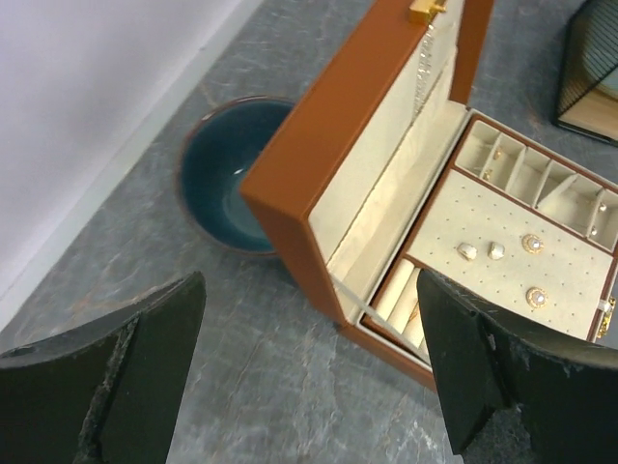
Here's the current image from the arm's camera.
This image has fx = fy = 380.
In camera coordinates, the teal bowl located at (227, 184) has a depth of 348 mm.
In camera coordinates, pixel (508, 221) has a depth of 307 mm.
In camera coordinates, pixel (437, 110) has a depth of 322 mm.
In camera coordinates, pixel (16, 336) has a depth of 310 mm.
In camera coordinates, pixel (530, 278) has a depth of 293 mm.
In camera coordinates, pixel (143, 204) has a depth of 353 mm.
